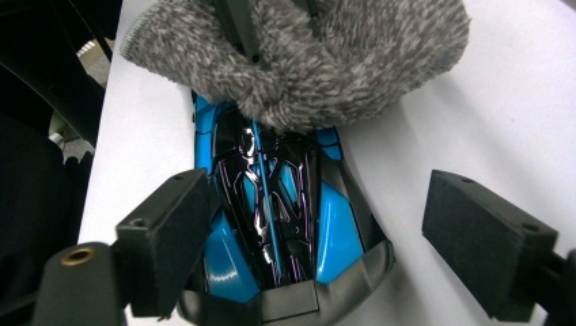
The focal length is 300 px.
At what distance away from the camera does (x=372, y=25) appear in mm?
106

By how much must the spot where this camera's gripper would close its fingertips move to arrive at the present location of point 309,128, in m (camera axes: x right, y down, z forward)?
(-0.001, -0.019, -0.007)

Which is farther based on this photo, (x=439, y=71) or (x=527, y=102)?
(x=527, y=102)

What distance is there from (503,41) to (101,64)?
68.77 inches

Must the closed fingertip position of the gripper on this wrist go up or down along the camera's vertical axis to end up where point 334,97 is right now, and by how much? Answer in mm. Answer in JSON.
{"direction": "up", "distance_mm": 27}

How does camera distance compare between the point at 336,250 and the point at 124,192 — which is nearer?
the point at 336,250

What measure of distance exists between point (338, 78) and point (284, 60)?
19 mm

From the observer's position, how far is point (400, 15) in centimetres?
10.1

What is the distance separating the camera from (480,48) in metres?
0.158

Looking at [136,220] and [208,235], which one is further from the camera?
[208,235]

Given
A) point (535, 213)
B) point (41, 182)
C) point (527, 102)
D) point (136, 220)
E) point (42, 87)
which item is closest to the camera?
point (136, 220)

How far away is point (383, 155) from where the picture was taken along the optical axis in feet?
0.454

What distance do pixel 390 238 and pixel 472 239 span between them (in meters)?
0.053

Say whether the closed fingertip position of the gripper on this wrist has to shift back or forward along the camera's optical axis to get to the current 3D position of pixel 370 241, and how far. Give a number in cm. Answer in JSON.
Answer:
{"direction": "back", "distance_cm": 1.8}

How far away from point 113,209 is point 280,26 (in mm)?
128

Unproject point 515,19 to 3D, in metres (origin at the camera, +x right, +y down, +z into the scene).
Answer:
(0.127, -0.080, 0.163)

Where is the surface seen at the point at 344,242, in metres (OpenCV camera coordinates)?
(0.018, 0.025, 0.094)

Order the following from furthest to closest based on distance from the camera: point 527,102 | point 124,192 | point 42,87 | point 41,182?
point 42,87 > point 41,182 > point 124,192 > point 527,102

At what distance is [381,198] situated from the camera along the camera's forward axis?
5.03 inches

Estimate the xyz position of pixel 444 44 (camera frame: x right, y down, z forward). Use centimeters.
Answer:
(5.2, -3.9, 9.6)

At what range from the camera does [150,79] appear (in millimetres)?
208

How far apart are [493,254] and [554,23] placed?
165 millimetres

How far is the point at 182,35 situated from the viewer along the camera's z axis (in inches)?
4.51

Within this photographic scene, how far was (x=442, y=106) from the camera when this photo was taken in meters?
0.145

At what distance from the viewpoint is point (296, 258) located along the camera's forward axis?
0.096m

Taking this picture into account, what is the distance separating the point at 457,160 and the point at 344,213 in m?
0.066

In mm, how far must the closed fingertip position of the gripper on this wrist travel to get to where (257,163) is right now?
21
